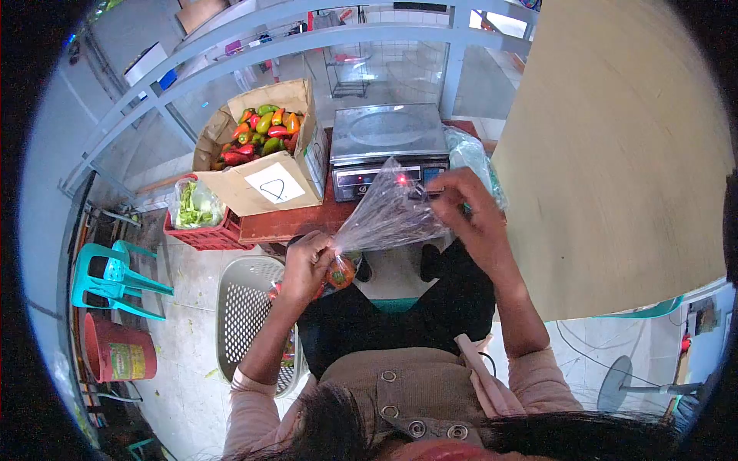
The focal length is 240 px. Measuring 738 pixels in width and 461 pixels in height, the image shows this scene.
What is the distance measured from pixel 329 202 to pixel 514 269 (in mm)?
581

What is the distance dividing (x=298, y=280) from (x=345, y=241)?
106mm

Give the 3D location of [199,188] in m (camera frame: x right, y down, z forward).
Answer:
(-0.752, -0.157, 0.770)

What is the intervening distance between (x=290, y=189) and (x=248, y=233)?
0.795ft

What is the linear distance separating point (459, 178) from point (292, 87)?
653mm

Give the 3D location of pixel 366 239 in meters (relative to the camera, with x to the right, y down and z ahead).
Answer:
(-0.022, 0.023, 0.402)

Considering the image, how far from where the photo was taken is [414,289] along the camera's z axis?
3.191ft

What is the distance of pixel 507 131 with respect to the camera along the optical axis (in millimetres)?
570

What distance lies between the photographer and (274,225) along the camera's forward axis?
0.69 m

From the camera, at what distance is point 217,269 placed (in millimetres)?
1100

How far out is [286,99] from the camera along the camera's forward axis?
2.170ft

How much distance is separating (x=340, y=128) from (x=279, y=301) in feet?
1.81

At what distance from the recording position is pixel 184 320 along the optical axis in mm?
952

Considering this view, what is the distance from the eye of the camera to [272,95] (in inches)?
25.07

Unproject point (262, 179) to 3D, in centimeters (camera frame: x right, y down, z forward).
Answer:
(-28.7, -11.4, 52.5)

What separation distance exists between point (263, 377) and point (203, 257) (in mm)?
1198

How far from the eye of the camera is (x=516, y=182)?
57.4 cm

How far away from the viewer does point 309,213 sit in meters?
0.70
